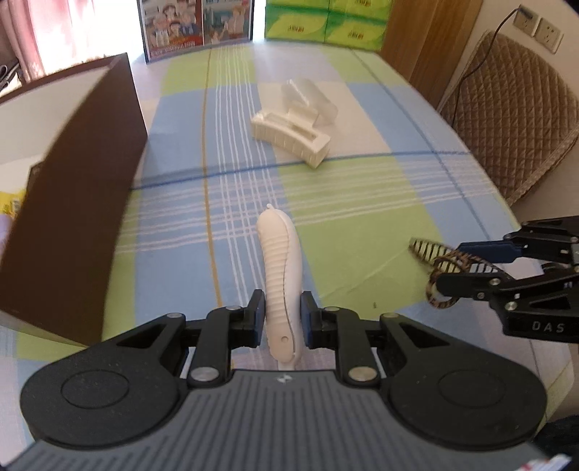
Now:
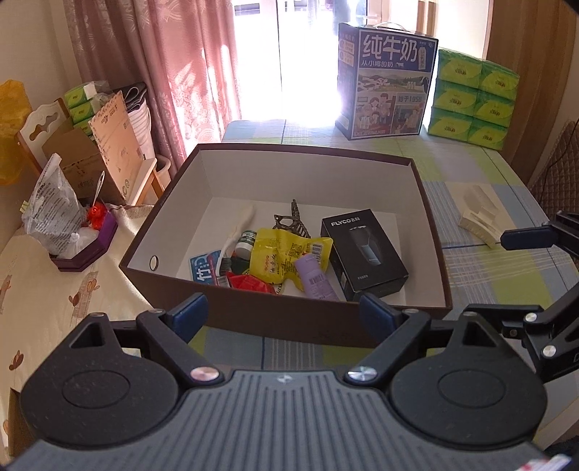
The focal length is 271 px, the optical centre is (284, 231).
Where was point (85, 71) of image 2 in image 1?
out of view
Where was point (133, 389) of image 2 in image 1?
on the gripper
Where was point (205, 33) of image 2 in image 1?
out of view
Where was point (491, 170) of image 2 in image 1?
[354, 69]
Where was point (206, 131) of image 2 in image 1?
hidden
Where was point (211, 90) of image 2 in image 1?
[79, 50]
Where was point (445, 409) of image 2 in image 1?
on the gripper
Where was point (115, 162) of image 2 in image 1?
out of view
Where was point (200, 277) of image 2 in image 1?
out of view
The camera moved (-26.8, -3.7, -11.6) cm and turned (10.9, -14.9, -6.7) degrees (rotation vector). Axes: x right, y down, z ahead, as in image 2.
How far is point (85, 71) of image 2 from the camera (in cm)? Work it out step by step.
In image 1: out of view, so can't triangulate
Depth by eye ≈ 110.4 cm
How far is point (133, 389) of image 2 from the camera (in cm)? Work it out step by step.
In image 1: it moves with the camera, so can't triangulate
Depth by eye ≈ 4.9 cm
